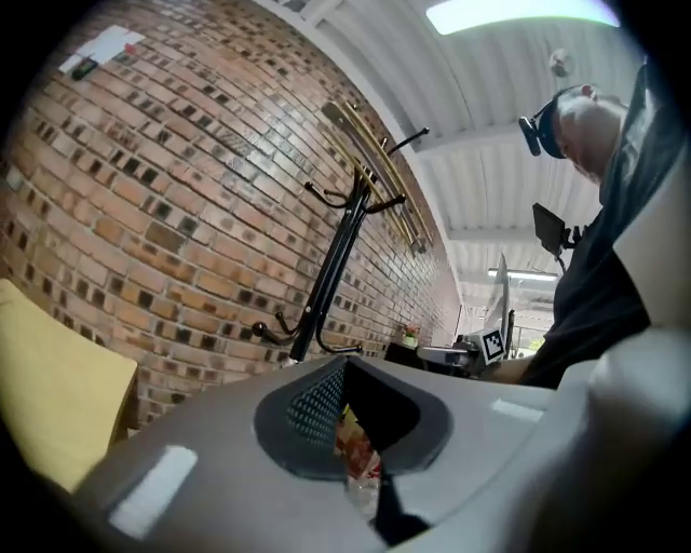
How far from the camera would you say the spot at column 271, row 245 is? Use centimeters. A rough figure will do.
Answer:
~53 centimetres
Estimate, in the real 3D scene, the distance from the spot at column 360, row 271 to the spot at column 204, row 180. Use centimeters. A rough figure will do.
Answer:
~75 centimetres
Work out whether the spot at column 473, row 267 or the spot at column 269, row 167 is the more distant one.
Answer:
The spot at column 473, row 267
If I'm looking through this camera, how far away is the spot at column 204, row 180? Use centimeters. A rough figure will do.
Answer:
~35 centimetres
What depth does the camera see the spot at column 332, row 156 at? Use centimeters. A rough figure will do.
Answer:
~66 centimetres
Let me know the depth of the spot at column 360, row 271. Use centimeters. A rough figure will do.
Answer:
~85 centimetres
